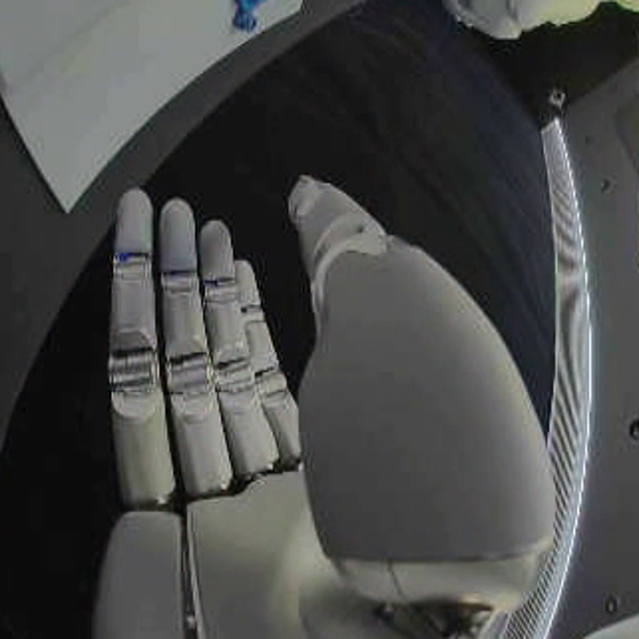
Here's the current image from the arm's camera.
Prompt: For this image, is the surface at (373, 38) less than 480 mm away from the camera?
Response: No

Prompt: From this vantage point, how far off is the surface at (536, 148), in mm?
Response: About 1657 mm

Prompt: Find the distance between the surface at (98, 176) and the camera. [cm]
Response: About 18.6 cm

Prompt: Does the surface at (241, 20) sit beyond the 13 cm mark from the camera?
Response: Yes

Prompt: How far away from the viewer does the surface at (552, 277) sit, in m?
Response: About 1.265 m

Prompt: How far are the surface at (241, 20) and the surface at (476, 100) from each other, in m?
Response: About 1.704 m

